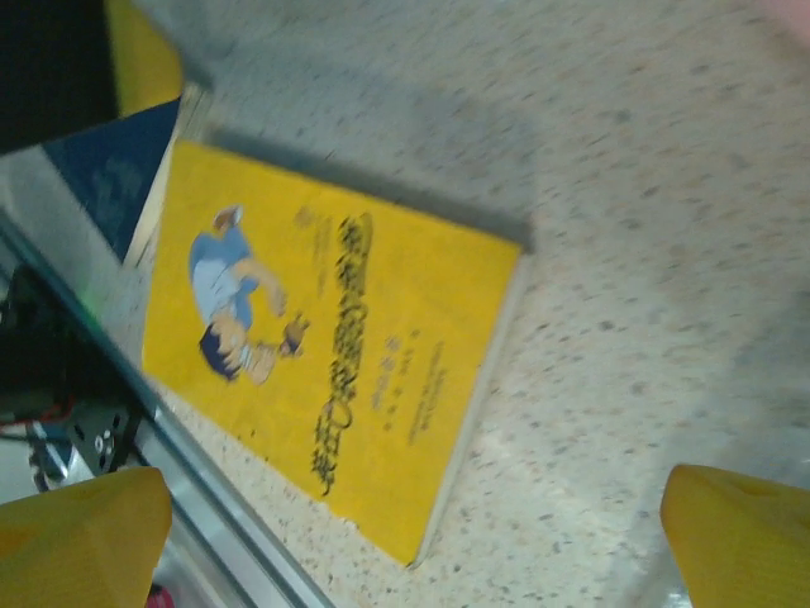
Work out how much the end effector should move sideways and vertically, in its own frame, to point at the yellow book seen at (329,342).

Left: 3.7 centimetres, down: 4.2 centimetres.

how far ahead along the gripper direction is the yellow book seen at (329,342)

Roughly 12.9 centimetres.

